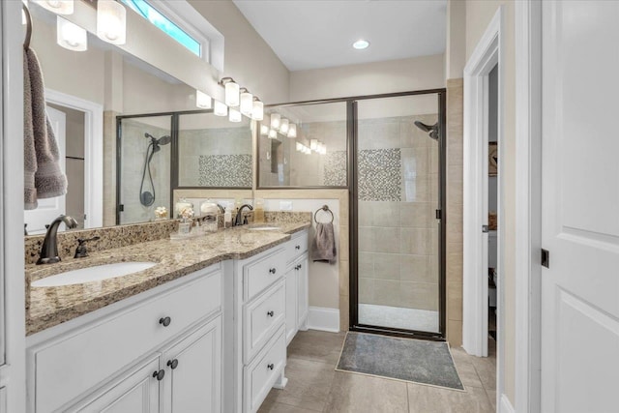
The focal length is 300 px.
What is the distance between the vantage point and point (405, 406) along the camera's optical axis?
5.39 feet

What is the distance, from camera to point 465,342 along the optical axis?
7.32 ft

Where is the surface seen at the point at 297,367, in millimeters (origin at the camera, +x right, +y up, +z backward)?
(-81, -1072, -2018)

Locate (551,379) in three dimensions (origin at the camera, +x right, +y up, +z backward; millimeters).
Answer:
(890, -636, -1110)

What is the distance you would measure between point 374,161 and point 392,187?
272mm

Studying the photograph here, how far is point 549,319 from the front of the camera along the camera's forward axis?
3.69 feet

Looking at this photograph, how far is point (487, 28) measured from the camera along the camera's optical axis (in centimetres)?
166

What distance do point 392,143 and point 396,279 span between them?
1183 millimetres

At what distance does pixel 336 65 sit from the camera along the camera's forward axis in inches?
136

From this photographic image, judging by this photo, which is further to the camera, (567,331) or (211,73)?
(211,73)

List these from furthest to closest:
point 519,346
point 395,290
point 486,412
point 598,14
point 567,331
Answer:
point 395,290 > point 486,412 > point 519,346 > point 567,331 > point 598,14

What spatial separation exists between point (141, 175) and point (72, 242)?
1.65 ft

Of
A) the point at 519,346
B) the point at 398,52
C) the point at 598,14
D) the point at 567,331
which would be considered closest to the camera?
the point at 598,14

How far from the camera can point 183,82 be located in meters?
1.86

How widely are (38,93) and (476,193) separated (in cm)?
231

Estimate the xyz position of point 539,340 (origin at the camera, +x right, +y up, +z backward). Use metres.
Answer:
(0.90, -0.53, -1.18)

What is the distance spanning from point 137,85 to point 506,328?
7.22 ft

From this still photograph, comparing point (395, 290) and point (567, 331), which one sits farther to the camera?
point (395, 290)

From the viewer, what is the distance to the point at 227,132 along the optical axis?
237 cm

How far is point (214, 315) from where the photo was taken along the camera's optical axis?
1202mm

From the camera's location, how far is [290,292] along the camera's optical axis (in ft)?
7.01

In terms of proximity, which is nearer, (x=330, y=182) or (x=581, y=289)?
(x=581, y=289)

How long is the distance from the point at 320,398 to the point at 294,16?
9.28ft
